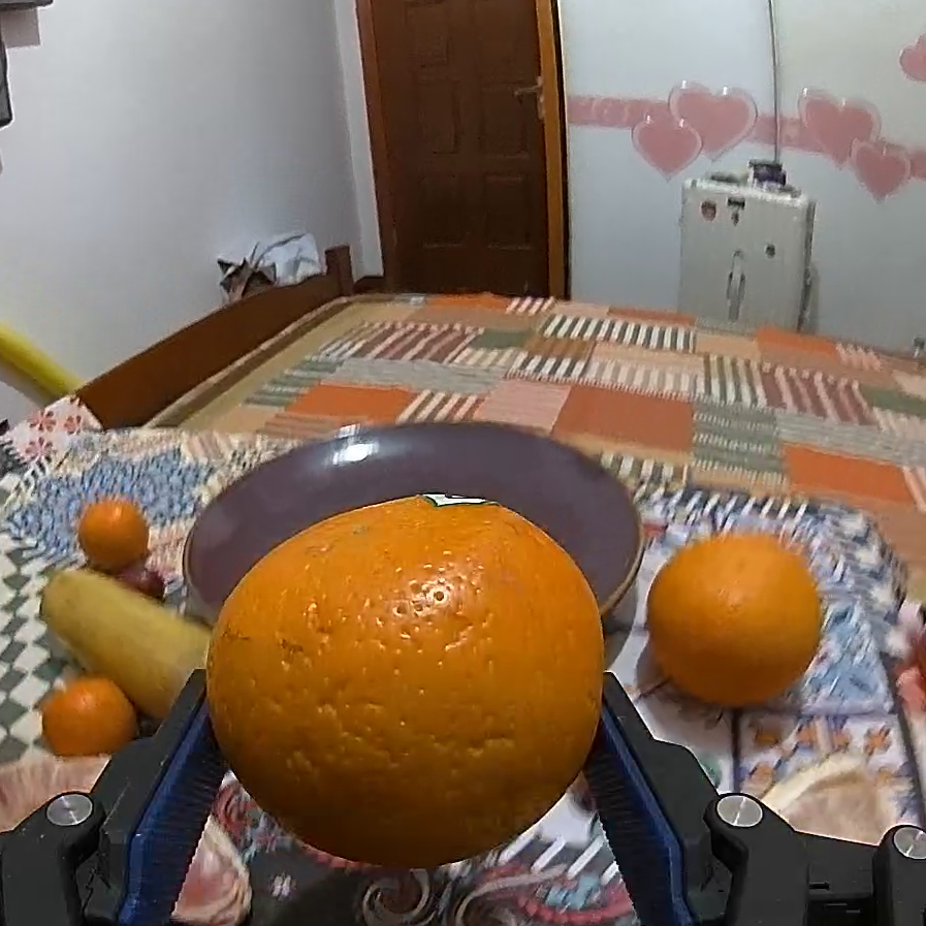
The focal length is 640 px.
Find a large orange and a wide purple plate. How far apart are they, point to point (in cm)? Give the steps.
Large orange: at (403, 670), depth ≈ 8.0 cm
Wide purple plate: at (551, 483), depth ≈ 29.5 cm
Offset across the image ≈ 8.1 cm
Depth offset = 29.5 - 8.0 = 21.5 cm
Distance = sqrt(offset across the image^2 + depth offset^2) = sqrt(8.1^2 + 21.5^2) = 23.0 cm
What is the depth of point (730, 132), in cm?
148.9
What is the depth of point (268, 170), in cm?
203.5
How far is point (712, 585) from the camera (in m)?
0.185
